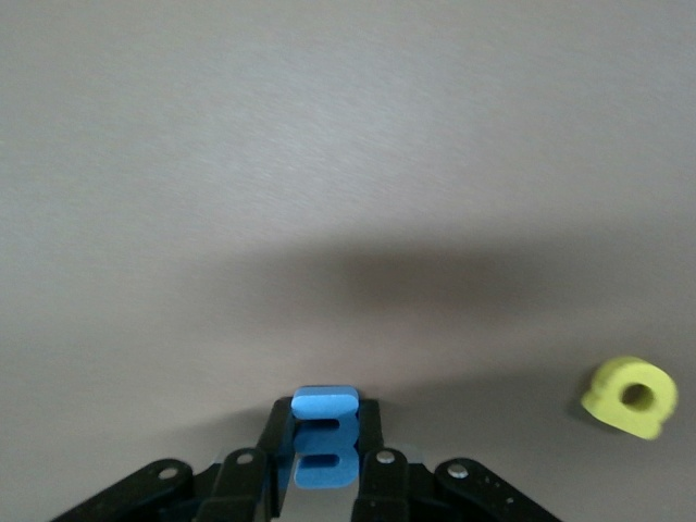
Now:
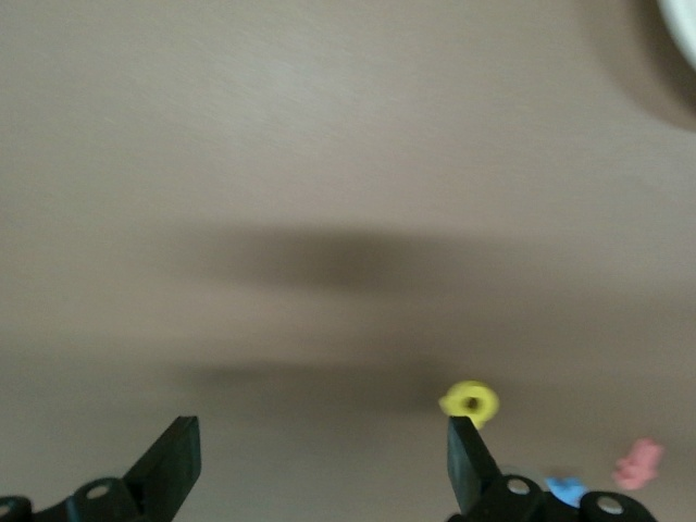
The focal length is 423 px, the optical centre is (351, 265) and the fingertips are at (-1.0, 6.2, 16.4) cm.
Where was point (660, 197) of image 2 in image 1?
out of view
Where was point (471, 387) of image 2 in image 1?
[624, 367]
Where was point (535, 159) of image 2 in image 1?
out of view
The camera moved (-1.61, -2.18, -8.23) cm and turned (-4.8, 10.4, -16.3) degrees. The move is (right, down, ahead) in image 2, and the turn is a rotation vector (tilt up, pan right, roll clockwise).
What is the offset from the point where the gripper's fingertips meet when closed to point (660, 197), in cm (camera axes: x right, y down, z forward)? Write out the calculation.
In image 1: out of view, so can't triangulate
Estimated depth ~ 22.9 cm
Right of the camera ~ 17.0 cm
Down from the camera ~ -3.8 cm
From the fingertips = (right, down, depth) - fingertips = (17.0, -3.8, 22.9) - (-1.0, 6.2, 16.4) = (18.0, -10.0, 6.5) cm
Would the fingertips close on that exact spot? no
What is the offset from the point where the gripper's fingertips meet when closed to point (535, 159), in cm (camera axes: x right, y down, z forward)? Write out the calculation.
In image 1: out of view, so can't triangulate
Estimated depth ~ 22.0 cm
Right of the camera ~ 9.7 cm
Down from the camera ~ -5.6 cm
From the fingertips = (right, down, depth) - fingertips = (9.7, -5.6, 22.0) - (-1.0, 6.2, 16.4) = (10.7, -11.8, 5.6) cm
Would the fingertips close on that exact spot? no
